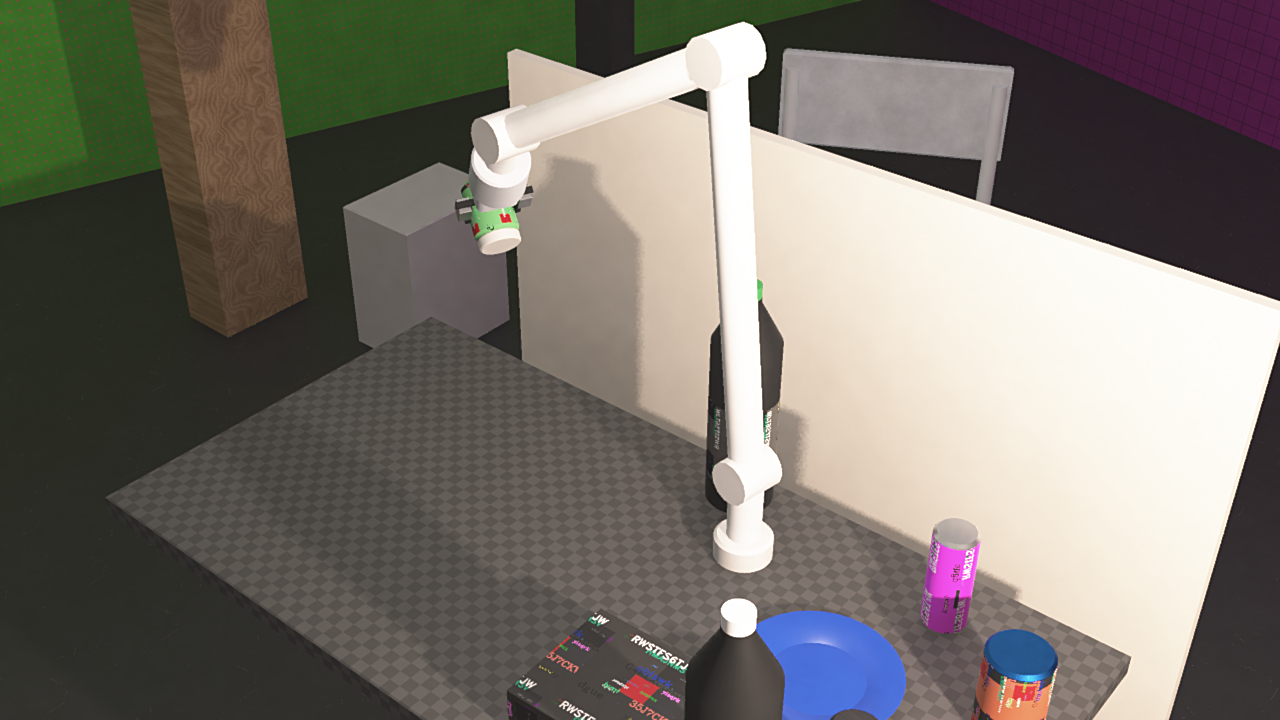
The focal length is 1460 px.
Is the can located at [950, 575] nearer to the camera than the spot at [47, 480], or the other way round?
can located at [950, 575]
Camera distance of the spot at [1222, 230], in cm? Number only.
392
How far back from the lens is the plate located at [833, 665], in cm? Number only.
161
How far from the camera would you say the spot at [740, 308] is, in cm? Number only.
158
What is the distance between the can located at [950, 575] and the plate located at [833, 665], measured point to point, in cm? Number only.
16
